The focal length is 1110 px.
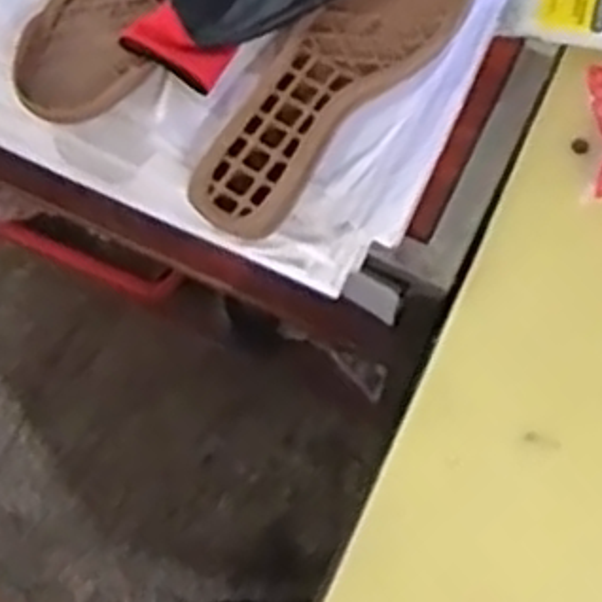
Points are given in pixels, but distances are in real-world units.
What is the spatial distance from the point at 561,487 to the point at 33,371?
38.39 inches

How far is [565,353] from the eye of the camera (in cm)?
80.5

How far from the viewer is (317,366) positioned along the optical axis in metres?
1.524

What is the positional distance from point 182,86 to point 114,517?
36.07 inches

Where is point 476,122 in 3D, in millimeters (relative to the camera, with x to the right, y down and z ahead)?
(133, -136, 832)

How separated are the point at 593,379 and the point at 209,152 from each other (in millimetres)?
322

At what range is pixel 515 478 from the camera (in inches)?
31.02

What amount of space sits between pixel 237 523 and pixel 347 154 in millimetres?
889

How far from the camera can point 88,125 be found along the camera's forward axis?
822 mm

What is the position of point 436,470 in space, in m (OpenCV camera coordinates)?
(0.096, 0.120, 0.788)

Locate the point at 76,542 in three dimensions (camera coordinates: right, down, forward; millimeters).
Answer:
(-300, 322, 1505)

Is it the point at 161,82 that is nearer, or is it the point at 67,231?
the point at 161,82

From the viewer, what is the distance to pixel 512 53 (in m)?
0.849

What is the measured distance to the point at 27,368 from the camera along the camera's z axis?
5.185 feet

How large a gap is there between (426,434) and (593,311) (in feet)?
0.502

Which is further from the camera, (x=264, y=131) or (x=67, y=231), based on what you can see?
(x=67, y=231)

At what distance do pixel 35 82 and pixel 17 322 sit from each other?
2.698 ft

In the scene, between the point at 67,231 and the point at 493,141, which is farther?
the point at 67,231

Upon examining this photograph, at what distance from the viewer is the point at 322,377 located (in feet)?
5.011

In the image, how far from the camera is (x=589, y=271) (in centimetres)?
81.4

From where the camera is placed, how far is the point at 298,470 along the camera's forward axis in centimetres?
155.2
